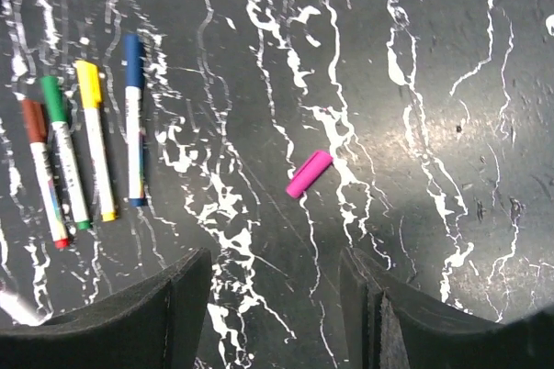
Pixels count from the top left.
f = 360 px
If a conveyor moved the blue cap at [131, 39] sideways until it reached the gripper, would it carry the blue cap at [131, 39] right or left in the camera image?
Right.
From the camera's angle, does the blue cap at [131, 39] head right if it's pushed at the purple cap at [322, 160]?
Yes.
